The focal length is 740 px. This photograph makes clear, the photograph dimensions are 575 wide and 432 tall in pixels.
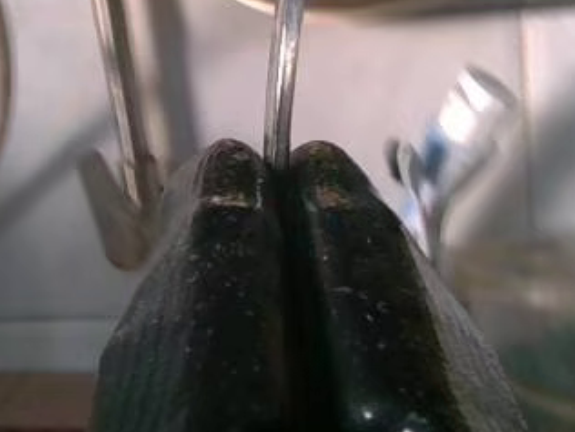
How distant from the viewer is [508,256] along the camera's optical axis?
1.271ft

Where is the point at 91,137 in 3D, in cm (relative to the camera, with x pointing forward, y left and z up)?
(44.0, 12.0, 4.8)

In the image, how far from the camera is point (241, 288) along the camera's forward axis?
0.212ft

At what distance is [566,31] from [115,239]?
0.261 m

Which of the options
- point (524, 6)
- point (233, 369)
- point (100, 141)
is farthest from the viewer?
point (100, 141)

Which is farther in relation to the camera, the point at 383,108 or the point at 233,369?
the point at 383,108

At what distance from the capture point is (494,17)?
394mm

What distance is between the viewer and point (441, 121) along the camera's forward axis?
34.0 cm

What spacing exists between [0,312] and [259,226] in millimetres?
458

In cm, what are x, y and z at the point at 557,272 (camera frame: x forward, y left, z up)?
(35.5, -12.4, -2.5)

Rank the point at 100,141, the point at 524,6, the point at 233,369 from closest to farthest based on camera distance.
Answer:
the point at 233,369 < the point at 524,6 < the point at 100,141

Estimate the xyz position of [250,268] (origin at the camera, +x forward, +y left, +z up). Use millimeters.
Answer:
(67, 3, -5)

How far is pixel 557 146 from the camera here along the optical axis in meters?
0.411

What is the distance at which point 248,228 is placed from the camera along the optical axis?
0.235 ft

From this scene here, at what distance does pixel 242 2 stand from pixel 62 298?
0.733ft

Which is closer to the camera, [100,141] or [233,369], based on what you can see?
[233,369]

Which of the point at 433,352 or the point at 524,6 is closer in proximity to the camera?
the point at 433,352

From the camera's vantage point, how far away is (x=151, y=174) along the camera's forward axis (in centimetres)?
41.3

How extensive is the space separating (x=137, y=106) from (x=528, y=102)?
0.215 m

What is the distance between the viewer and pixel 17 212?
0.461m

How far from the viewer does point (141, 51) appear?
415 millimetres

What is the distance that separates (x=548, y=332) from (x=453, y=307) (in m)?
0.280
